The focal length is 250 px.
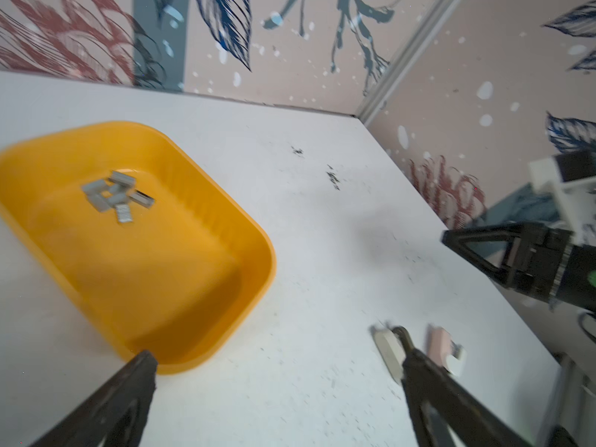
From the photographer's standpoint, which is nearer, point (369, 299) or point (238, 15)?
point (369, 299)

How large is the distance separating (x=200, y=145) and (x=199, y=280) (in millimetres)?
225

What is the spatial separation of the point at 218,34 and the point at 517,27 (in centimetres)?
60.1

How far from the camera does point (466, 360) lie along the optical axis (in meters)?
0.42

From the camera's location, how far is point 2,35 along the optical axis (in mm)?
305

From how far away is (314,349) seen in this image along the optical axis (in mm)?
306

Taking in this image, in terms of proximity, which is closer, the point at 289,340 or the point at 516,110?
the point at 289,340

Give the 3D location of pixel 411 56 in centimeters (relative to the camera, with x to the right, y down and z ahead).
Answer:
(30.5, -42.7, 70.5)

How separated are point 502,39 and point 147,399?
800 millimetres

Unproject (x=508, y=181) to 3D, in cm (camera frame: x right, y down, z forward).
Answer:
(46.1, -8.8, 59.3)

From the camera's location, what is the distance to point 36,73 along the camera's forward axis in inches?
13.79

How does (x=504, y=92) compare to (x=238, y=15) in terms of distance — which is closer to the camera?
(x=238, y=15)

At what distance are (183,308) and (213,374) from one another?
6.7cm

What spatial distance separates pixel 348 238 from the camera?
1.480 feet

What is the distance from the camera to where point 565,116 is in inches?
20.15

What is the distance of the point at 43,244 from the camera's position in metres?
0.22

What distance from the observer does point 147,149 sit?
0.29m

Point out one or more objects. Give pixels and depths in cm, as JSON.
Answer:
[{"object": "staples", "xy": [116, 196], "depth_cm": 27.8}]
